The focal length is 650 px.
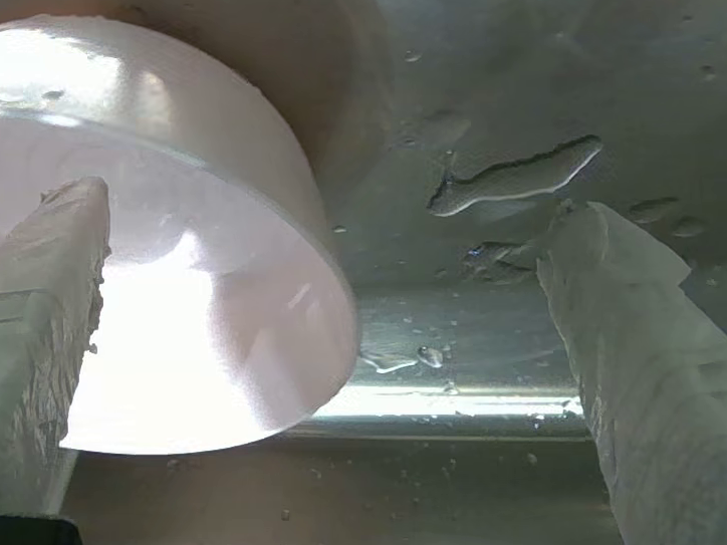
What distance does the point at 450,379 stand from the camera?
22.4 centimetres

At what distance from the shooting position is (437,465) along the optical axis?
9.43 inches

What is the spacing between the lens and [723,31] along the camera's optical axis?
0.468 ft

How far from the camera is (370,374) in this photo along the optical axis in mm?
224

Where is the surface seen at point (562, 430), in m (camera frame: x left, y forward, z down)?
(-0.068, 0.238, 0.055)

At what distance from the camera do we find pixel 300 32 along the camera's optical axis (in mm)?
137

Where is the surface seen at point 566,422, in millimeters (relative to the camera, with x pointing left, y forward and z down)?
(-69, 238, 52)

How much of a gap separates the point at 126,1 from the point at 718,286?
173 mm

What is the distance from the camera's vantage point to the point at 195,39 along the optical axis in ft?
0.448

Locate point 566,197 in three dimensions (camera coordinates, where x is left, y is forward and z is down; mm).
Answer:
(-50, 170, -19)

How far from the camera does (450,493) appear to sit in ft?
0.777

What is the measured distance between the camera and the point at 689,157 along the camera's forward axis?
163 mm

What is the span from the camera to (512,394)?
0.231 meters
